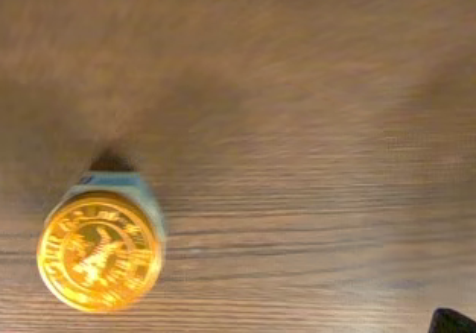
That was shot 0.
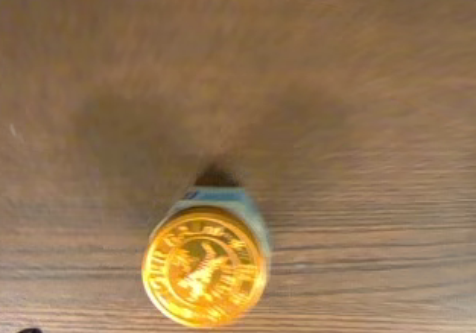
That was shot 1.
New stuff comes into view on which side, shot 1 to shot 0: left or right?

right

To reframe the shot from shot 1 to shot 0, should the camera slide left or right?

right

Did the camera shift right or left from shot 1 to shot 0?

right

